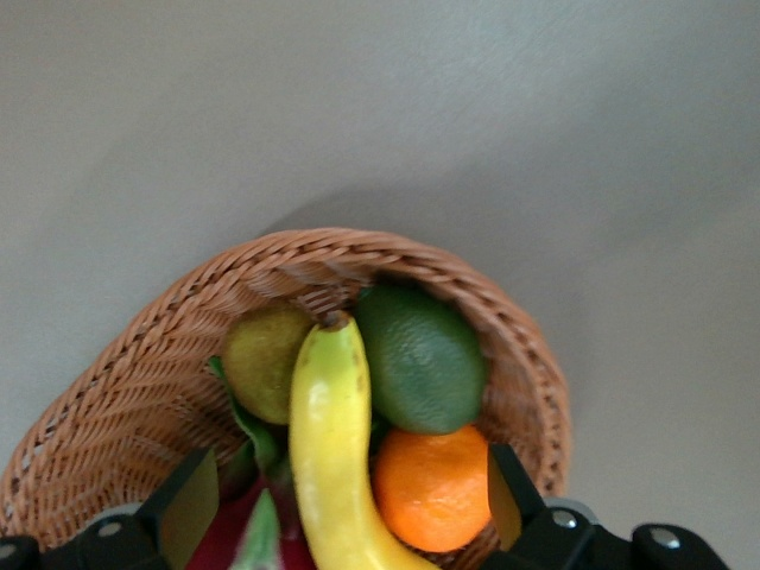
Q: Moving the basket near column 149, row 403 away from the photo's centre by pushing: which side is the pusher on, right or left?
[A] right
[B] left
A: A
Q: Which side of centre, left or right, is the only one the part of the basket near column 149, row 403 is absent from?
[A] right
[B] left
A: A
